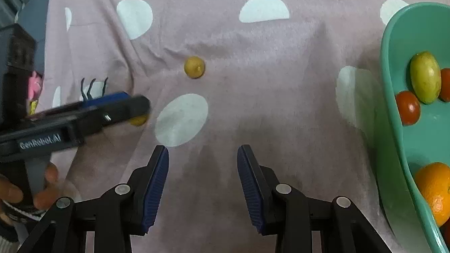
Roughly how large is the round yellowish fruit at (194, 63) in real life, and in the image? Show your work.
Physical size ≈ 2.7 cm
Endpoints: (194, 56), (194, 78)
Size in pixels = 78 - 56 = 22 px
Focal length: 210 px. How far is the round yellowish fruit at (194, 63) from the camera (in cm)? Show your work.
Distance = focal length * physical size / size in pixels = 210 * 2.7 / 22 = 25.8 cm
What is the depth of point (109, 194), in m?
0.07
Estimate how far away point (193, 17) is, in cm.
27.8
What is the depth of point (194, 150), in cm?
19.4
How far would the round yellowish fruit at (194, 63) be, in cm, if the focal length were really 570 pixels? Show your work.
Distance = focal length * physical size / size in pixels = 570 * 2.7 / 22 = 70.0 cm
